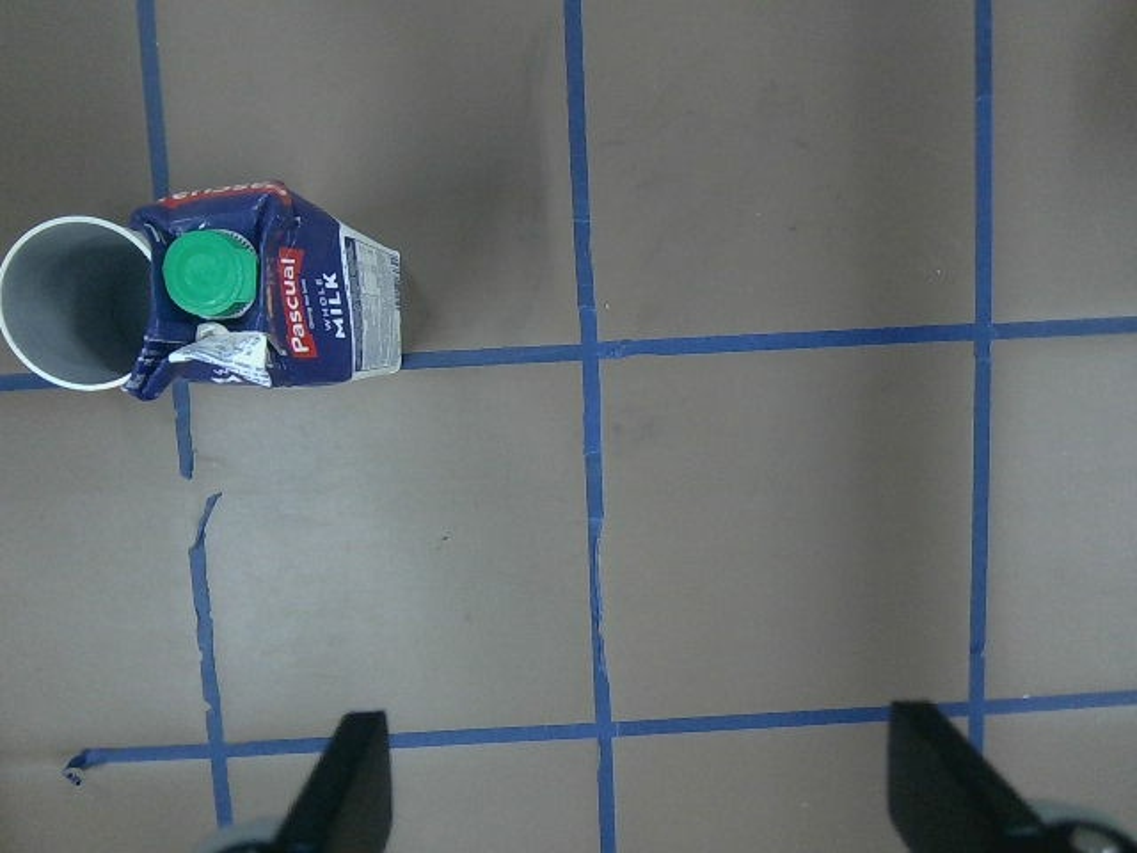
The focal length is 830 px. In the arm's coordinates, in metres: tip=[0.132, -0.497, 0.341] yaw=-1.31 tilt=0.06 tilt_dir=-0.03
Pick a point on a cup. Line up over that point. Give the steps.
Cup: pixel (71, 302)
Spot straight below the gripper: (585, 489)
Offset right in the picture: about -0.276 m
Offset up in the picture: about 0.114 m
Picture right, in the arm's axes = (cos(yaw), sin(yaw)) = (cos(-1.31), sin(-1.31)) = (0.258, -0.966)
Picture up, in the arm's axes = (-sin(yaw), cos(yaw)) = (0.966, 0.258)
Move = offset right * picture right + offset up * picture up = -0.276 * (0.258, -0.966) + 0.114 * (0.966, 0.258) = (0.039, 0.296) m
New position = tip + move = (0.132, -0.497) + (0.039, 0.296) = (0.171, -0.201) m
Distance to move = sqrt(0.039^2 + 0.296^2) = 0.299 m
Lined up before the move (within 0.02 m)? 0.299 >= 0.02, so no
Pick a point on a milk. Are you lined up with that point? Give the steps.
Milk: pixel (269, 302)
Spot straight below the gripper: (585, 489)
Offset right in the picture: about -0.119 m
Offset up in the picture: about 0.098 m
Picture right, in the arm's axes = (cos(yaw), sin(yaw)) = (cos(-1.31), sin(-1.31)) = (0.258, -0.966)
Picture up, in the arm's axes = (-sin(yaw), cos(yaw)) = (0.966, 0.258)
Move = offset right * picture right + offset up * picture up = -0.119 * (0.258, -0.966) + 0.098 * (0.966, 0.258) = (0.064, 0.140) m
New position = tip + move = (0.132, -0.497) + (0.064, 0.140) = (0.196, -0.357) m
Distance to move = sqrt(0.064^2 + 0.140^2) = 0.154 m
Lined up (within 0.02 m)? 0.154 >= 0.02, so no
